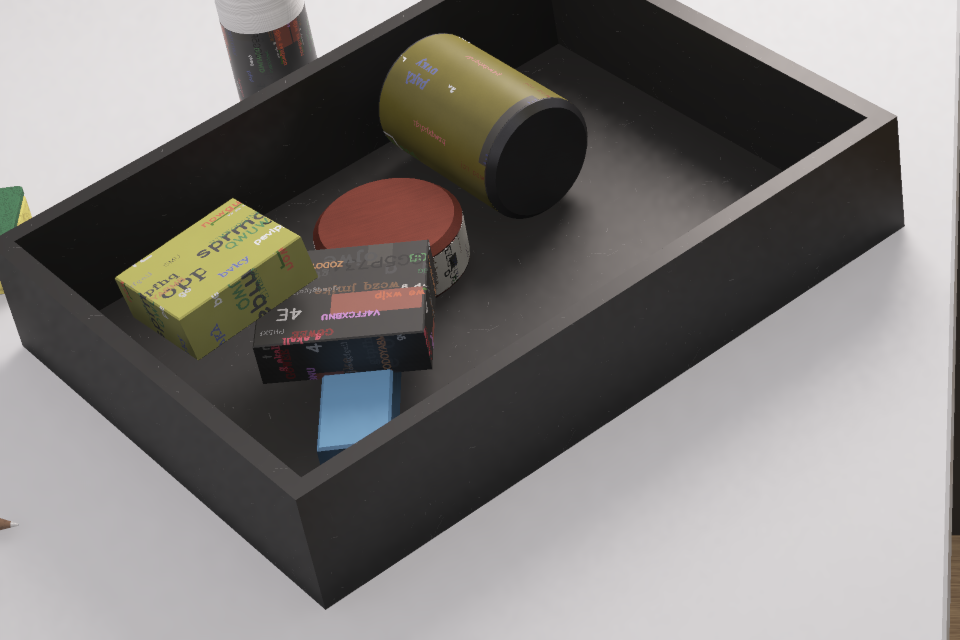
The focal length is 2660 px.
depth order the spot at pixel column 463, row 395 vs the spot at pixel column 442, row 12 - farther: The spot at pixel column 442, row 12
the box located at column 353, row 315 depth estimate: 1.4 meters
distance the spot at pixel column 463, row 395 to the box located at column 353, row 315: 0.1 meters
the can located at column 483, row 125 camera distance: 1.5 meters
